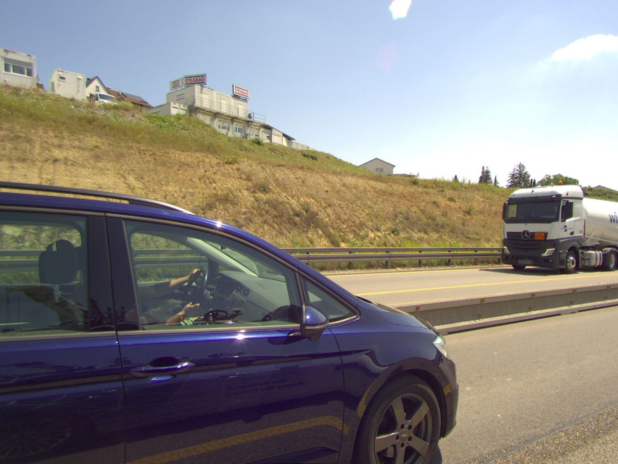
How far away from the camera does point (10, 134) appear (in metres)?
18.1

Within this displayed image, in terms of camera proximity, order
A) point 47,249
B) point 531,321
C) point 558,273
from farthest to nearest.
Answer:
point 558,273 > point 531,321 > point 47,249

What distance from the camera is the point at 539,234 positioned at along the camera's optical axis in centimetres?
1665

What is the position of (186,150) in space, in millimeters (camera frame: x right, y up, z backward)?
(-7515, 4778, -23104)

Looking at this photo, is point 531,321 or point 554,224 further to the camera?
point 554,224

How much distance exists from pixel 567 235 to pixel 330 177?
583 inches

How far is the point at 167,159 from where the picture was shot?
21.3m

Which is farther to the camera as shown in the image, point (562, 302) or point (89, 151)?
point (89, 151)

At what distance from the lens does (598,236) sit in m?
19.4

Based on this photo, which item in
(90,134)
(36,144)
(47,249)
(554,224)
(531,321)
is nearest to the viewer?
(47,249)

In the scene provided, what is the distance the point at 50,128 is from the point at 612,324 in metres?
24.0

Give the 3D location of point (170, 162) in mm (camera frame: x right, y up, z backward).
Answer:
(-7792, 3714, -21143)

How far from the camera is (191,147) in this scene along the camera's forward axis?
23.8 meters

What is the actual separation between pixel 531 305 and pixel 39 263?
780cm

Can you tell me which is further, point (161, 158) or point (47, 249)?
point (161, 158)

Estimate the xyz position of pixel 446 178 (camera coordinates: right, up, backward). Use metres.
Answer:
(12.59, 4.67, -35.12)

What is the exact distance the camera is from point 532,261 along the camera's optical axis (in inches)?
665

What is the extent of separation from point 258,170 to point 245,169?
3.14 ft

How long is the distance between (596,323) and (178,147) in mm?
21906

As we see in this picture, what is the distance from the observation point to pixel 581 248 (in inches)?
688

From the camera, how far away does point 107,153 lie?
19.7 metres

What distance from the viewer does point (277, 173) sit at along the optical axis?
2489 cm

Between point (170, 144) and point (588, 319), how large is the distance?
22.1m
